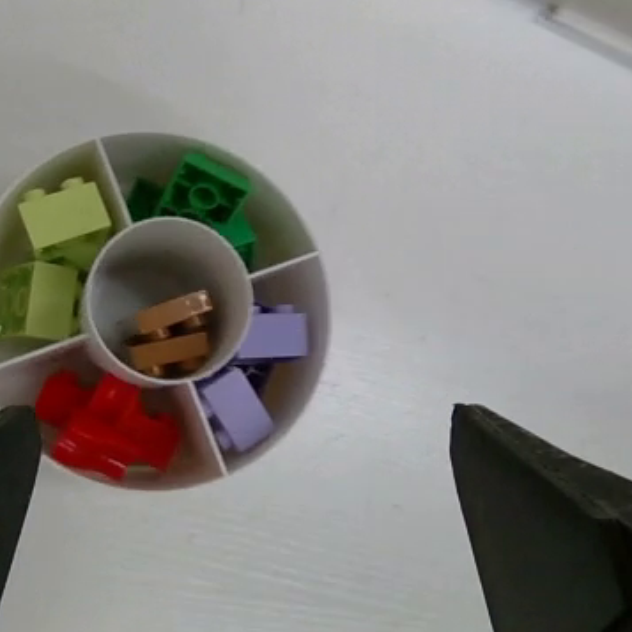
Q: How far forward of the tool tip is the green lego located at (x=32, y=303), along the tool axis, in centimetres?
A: The green lego located at (x=32, y=303) is 11.4 centimetres ahead.
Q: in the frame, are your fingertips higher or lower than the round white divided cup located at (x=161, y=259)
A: In the frame, the fingertips appear lower than the round white divided cup located at (x=161, y=259).
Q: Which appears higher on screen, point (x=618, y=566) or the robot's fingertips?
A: The robot's fingertips are higher in the picture.
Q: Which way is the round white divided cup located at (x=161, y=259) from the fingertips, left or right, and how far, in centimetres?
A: Looks like 3.8 centimetres left.
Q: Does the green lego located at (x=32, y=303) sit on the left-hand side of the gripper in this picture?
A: Yes.
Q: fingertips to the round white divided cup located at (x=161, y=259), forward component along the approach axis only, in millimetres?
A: The round white divided cup located at (x=161, y=259) is 130 millimetres ahead.
